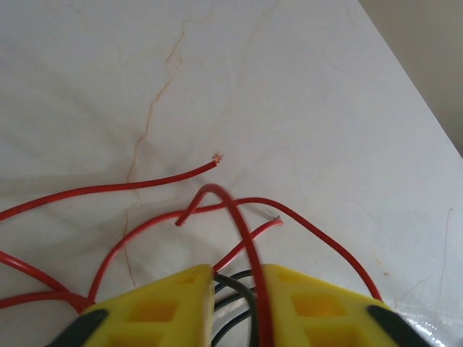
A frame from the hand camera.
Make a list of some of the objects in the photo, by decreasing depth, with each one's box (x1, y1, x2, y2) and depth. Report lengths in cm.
1. black wire: [215, 270, 252, 294]; 15.6 cm
2. black wire: [214, 287, 255, 312]; 15.2 cm

